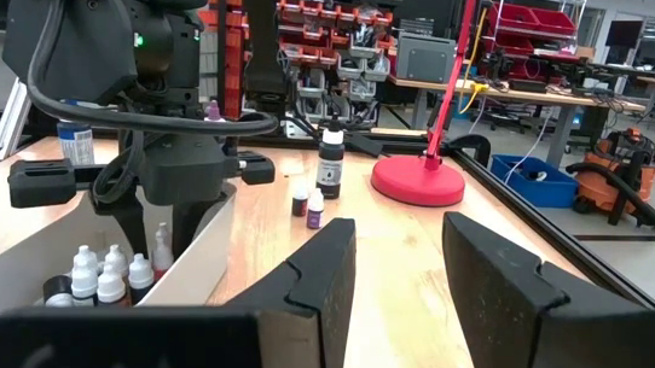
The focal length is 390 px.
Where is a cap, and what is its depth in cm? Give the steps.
Location: (140, 272)
Edge pixels: (141, 253), (141, 287)
Size in pixels = 287 - 253 = 34 px
Physical size ~ 2.5 cm
Distance = focal length * physical size / size in pixels = 390 * 2.5 / 34 = 28.7 cm
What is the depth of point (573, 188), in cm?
275.9
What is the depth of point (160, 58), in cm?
24.0
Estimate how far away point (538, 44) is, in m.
4.64
